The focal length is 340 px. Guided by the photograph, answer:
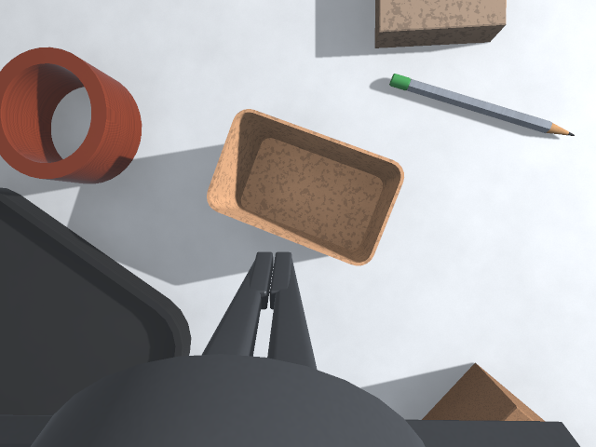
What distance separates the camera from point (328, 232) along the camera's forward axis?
28.9cm

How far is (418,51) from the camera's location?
280 mm

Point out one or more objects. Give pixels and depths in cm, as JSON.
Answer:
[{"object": "tray", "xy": [71, 313], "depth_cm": 31.5}, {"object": "bin", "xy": [304, 186], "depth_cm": 29.0}, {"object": "pencil", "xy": [477, 105], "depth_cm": 26.8}]

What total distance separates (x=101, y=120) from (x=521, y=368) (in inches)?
15.15

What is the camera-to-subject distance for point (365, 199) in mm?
285

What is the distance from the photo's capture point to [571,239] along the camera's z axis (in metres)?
0.273

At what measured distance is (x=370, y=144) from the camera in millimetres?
286

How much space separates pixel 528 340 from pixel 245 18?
0.357 meters

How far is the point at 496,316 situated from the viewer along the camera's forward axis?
28.0 cm

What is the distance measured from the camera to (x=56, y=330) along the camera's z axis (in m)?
0.317

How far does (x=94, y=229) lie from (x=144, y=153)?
0.278 feet

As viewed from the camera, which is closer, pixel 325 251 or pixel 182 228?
pixel 325 251

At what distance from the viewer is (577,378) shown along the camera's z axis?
0.275 m

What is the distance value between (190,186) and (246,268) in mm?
88

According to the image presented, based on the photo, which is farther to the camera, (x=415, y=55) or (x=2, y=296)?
(x=2, y=296)

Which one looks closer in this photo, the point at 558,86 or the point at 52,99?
the point at 558,86

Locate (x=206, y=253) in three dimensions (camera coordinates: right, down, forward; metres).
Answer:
(-0.081, 0.027, 0.303)

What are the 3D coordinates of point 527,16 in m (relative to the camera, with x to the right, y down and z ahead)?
(0.182, -0.164, 0.271)
